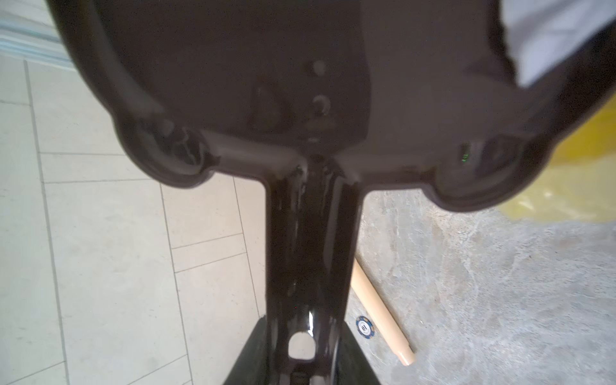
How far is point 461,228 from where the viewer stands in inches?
11.86

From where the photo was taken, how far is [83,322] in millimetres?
278

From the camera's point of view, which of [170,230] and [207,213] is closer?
[170,230]

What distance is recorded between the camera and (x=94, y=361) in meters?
0.28

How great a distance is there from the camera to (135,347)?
304 millimetres

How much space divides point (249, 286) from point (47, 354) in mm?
268

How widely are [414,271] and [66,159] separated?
536 millimetres

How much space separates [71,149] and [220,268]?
0.27 m

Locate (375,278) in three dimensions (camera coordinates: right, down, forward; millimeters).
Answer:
(147, 130, 409)

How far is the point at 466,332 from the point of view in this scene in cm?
30.9

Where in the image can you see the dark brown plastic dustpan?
(300, 83)

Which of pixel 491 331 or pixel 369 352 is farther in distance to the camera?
pixel 369 352

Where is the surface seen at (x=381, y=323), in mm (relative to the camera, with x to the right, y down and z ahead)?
(148, 194, 378)

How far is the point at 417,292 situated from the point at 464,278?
75mm

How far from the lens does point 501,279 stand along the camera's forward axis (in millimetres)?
275

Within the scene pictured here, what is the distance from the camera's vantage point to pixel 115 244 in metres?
0.31

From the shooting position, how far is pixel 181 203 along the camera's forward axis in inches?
14.74

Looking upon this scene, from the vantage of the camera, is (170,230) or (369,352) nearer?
(170,230)
